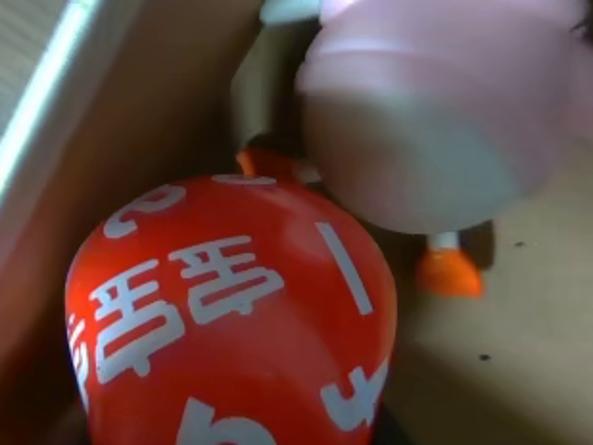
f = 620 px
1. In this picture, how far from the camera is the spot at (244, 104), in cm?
15.6 centimeters
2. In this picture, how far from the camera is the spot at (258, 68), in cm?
15.3 centimeters
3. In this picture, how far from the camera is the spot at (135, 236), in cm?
8.2 centimeters
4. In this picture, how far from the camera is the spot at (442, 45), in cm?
11.2 centimeters
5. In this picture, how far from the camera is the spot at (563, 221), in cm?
15.7 centimeters
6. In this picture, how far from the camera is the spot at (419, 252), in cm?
16.0 centimeters
